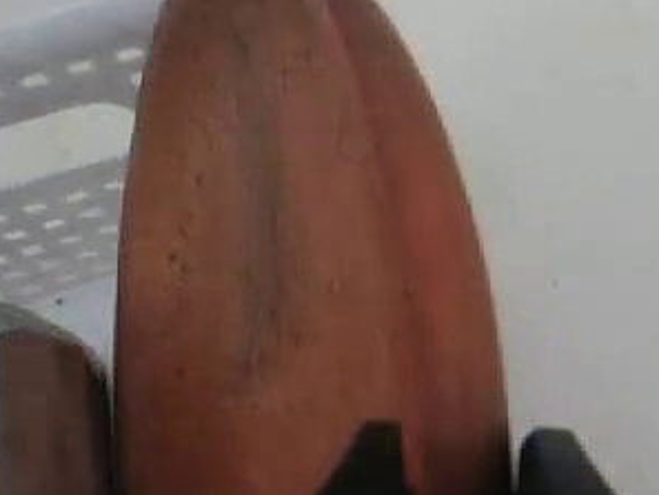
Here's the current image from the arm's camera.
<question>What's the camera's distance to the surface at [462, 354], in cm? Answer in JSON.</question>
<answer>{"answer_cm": 10.6}</answer>
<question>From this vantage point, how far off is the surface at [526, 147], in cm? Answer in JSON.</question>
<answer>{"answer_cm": 27.1}</answer>
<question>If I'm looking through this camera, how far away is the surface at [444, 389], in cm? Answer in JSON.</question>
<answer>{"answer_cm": 10.3}</answer>
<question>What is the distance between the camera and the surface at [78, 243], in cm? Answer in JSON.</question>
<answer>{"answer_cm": 27.4}</answer>
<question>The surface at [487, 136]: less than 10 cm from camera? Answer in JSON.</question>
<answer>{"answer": false}</answer>
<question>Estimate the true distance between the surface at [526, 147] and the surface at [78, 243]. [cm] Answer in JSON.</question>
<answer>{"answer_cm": 11.3}</answer>
